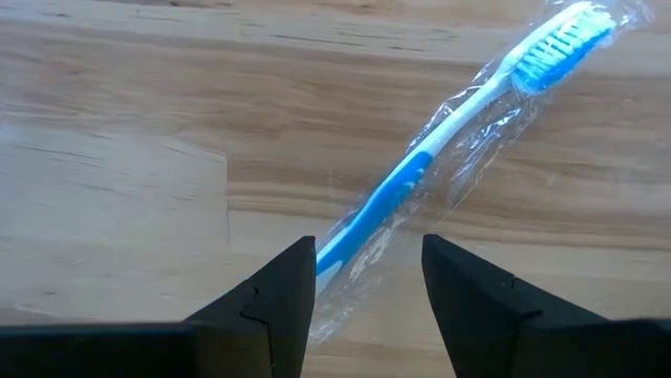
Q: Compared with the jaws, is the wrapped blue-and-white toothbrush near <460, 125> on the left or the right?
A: Should be right.
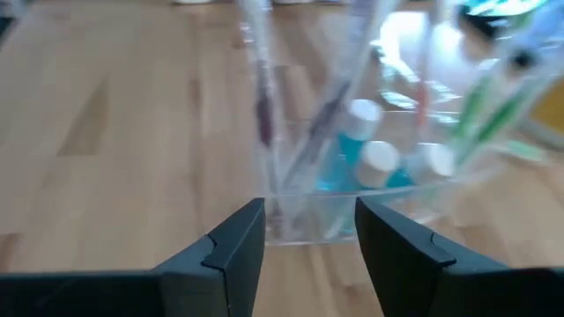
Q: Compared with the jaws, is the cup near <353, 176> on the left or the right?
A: Should be right.
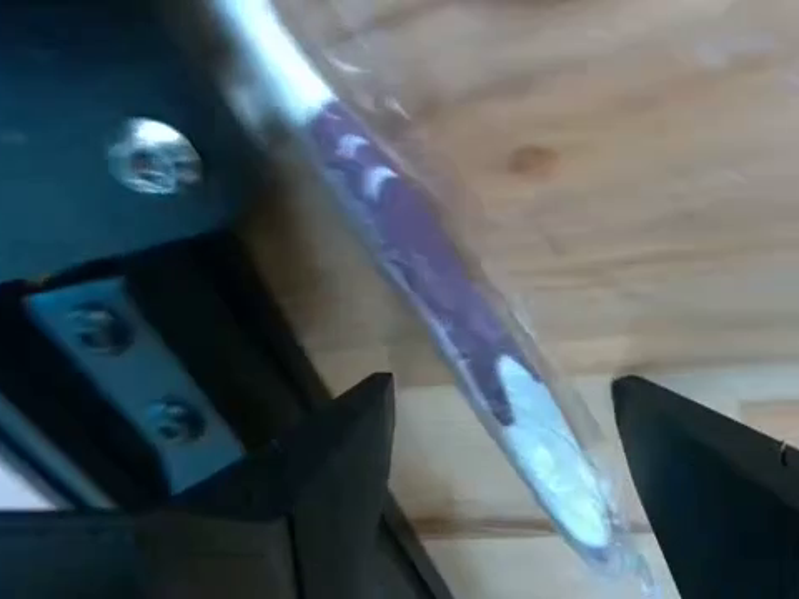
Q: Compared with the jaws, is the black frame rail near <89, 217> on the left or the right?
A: Should be left.
